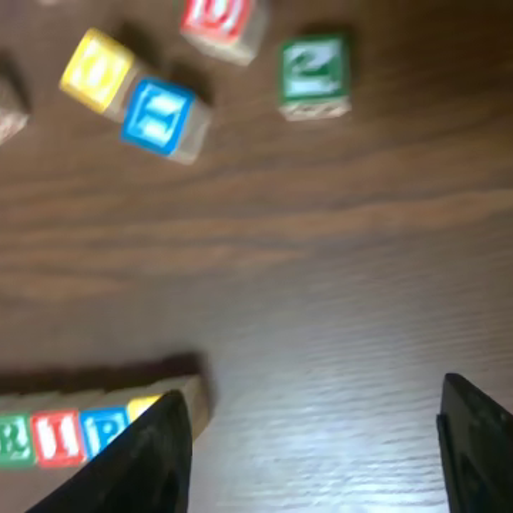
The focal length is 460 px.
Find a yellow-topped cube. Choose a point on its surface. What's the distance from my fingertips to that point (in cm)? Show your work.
Where the fingertips would meet: pixel (300, 424), depth ≈ 9.5 cm
Yellow-topped cube: pixel (99, 69), depth ≈ 23.2 cm
Forward = object depth − fingertip depth = 23.2 − 9.5 = 13.7 cm
Right of the fingertips ≈ -10.2 cm
Down from the fingertips ≈ -12.8 cm
Total distance = √(forward² + right² + down²) = √(13.7² + (-10.2)² + (-12.8)²) = 21.3 cm
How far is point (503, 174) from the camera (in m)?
0.233
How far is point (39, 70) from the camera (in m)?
0.269
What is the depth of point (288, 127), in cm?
24.8
